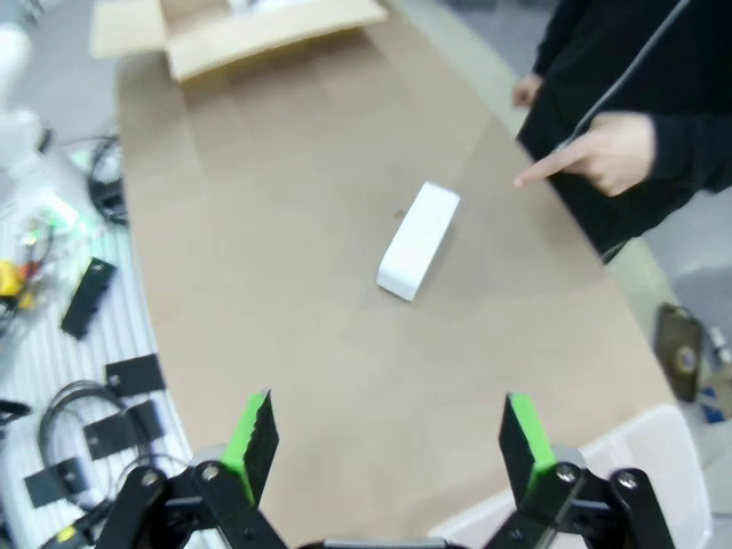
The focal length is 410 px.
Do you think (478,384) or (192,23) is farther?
(192,23)

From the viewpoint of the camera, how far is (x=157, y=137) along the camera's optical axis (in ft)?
1.951

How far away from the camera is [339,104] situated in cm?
62.3

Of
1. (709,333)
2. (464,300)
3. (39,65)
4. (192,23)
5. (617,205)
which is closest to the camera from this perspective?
(464,300)

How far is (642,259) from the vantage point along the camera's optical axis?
1568 mm

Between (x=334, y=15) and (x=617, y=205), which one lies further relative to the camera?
(x=617, y=205)

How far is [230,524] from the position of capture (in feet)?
0.249

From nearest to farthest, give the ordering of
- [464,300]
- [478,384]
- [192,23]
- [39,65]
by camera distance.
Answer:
[478,384], [464,300], [192,23], [39,65]

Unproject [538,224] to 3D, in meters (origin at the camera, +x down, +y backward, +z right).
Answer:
(-0.084, -0.551, 0.244)

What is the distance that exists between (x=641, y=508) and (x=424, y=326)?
1.384 feet

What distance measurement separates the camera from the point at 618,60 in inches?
18.47

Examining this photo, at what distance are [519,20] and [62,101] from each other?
9.354ft

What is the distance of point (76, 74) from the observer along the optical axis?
1910mm

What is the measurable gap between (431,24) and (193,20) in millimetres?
1758

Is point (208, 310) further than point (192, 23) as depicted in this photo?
No

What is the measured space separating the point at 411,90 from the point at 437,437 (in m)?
0.533

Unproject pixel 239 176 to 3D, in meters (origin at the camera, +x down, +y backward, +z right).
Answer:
(-0.155, -0.567, -0.181)

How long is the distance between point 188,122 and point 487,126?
488 mm

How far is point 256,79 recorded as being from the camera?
64.6 cm

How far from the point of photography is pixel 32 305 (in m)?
0.631

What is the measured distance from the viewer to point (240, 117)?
61.0 cm

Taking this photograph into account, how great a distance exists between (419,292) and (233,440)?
41.4cm

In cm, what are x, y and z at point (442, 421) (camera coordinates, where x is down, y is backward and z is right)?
(15.6, -45.2, 8.7)
